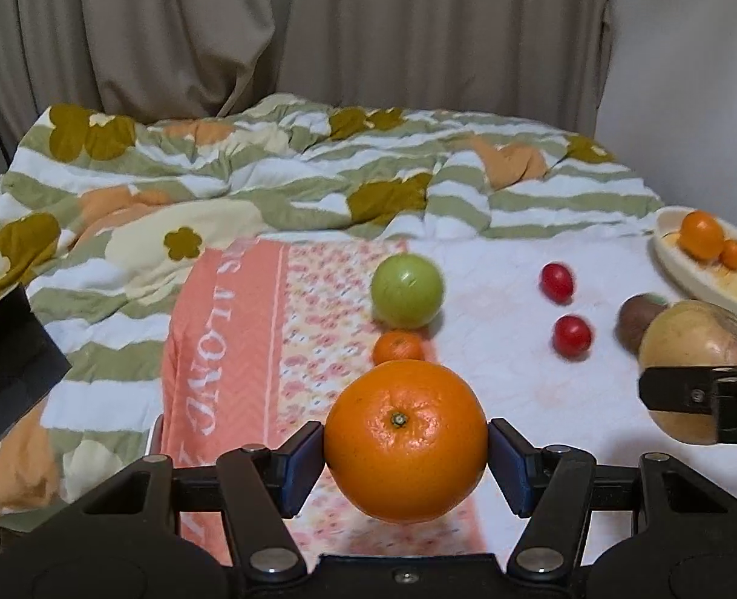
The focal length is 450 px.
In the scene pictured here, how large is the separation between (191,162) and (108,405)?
24.40 inches

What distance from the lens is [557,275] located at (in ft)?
1.171

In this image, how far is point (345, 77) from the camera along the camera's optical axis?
4.542ft

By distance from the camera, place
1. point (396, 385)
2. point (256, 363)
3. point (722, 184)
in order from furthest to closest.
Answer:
point (722, 184), point (256, 363), point (396, 385)

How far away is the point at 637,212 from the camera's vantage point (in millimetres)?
875

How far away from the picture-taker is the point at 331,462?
0.139m

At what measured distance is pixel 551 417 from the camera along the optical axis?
273 millimetres

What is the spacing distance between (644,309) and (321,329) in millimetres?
248

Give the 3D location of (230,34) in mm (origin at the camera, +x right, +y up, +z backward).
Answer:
(-408, 755, -1092)

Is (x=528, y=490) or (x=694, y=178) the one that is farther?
(x=694, y=178)

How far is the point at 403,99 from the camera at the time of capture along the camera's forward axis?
1443 mm

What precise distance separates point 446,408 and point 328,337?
7.93 inches

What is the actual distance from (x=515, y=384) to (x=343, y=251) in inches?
7.83

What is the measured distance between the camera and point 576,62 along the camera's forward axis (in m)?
1.318

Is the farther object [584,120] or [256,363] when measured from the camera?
[584,120]

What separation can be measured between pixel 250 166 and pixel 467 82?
89.5 centimetres

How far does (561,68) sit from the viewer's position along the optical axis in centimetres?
136.8

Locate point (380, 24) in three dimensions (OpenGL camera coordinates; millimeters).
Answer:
(21, 877, -1253)

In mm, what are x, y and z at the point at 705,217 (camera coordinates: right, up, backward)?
(377, 100, -404)

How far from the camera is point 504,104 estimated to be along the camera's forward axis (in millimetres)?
1478

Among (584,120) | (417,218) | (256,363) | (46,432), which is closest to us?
(256,363)

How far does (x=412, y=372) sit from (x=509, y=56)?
1.562 m

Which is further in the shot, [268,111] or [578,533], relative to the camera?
[268,111]
